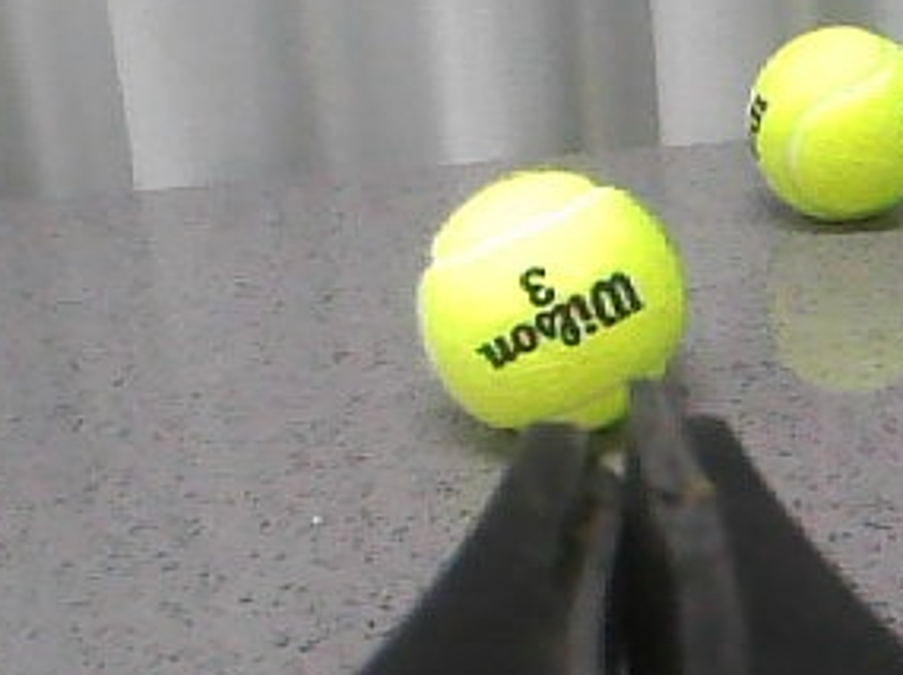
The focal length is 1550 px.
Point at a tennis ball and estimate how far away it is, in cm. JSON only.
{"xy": [556, 283], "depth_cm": 37.4}
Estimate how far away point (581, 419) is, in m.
0.384
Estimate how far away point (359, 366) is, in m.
0.461
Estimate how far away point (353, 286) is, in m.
0.533
